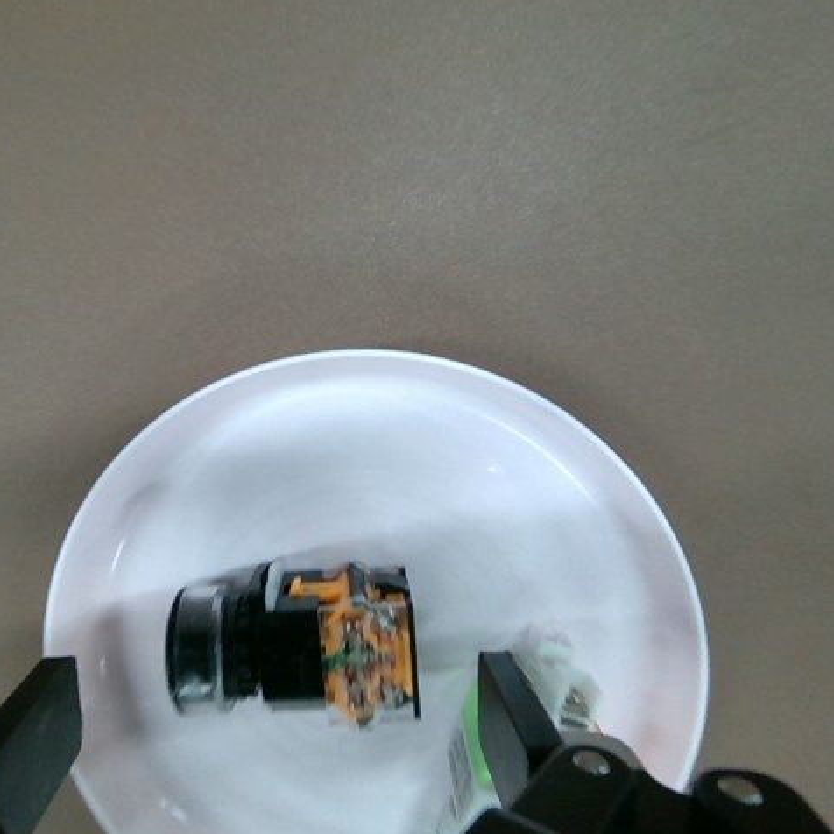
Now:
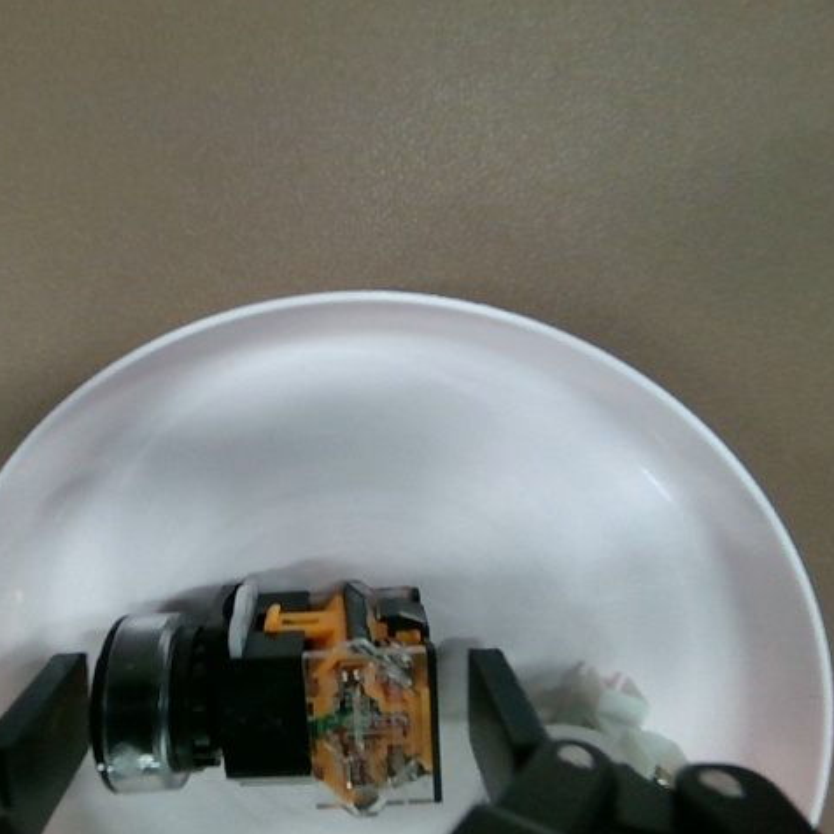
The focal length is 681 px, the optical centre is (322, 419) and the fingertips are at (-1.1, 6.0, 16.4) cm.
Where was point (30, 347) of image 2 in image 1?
[112, 387]
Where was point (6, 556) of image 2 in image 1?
[98, 541]
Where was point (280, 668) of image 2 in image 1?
[302, 619]
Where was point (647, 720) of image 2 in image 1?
[573, 661]
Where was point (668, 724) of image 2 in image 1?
[588, 662]
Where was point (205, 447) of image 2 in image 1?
[244, 462]
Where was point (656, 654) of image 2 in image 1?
[581, 615]
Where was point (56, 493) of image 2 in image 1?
[134, 496]
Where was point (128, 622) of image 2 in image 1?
[189, 591]
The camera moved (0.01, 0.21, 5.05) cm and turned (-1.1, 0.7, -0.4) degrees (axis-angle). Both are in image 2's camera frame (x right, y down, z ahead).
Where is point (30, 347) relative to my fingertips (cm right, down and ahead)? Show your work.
Same point in image 1: (112, 387)
Lens distortion: small
Without the rotation = (112, 387) rotated by (1.1, -0.7, 0.4) degrees = (103, 372)
Disparity in x = 103 - 30 = 73 px
Pixels from centre = 103 - 322 = -219 px
Depth = (focal length * move right - pixels from centre * move ahead) / disparity = (681 * 0.01 - (-219) * 5.05) / 73 = (6.81 - (-1105.95)) / 73 = 1112.76 / 73 = 15.2 cm
Right of the camera = (x - centre x) * depth / focal length = (30 - 322) * 15.2 / 681 = -6.5 cm
Down from the camera = (y - centre y) * depth / focal length = (347 - 419) * 15.2 / 681 = -1.6 cm
From the fingertips = (right, down, depth) - fingertips = (-6.5, -1.6, 15.2) - (-1.1, 6.0, 16.4) = (-5.4, -7.6, -1.2) cm
Would closing now pinch that exact spot? no
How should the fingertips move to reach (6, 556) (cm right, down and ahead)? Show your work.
Same point in image 1: (98, 541)
Lens distortion: small
Without the rotation = (98, 541) rotated by (1.1, -0.7, 0.4) degrees = (89, 526)
Disparity in x = 89 - 6 = 83 px
Pixels from centre = 89 - 322 = -233 px
Depth = (focal length * move right - pixels from centre * move ahead) / disparity = (681 * 0.01 - (-233) * 5.05) / 83 = (6.81 - (-1176.65)) / 83 = 1183.46 / 83 = 14.3 cm
Right of the camera = (x - centre x) * depth / focal length = (6 - 322) * 14.3 / 681 = -6.6 cm
Down from the camera = (y - centre y) * depth / focal length = (556 - 419) * 14.3 / 681 = 2.9 cm
From the fingertips = (right, down, depth) - fingertips = (-6.6, 2.9, 14.3) - (-1.1, 6.0, 16.4) = (-5.5, -3.1, -2.1) cm
Would closing now pinch that exact spot? no
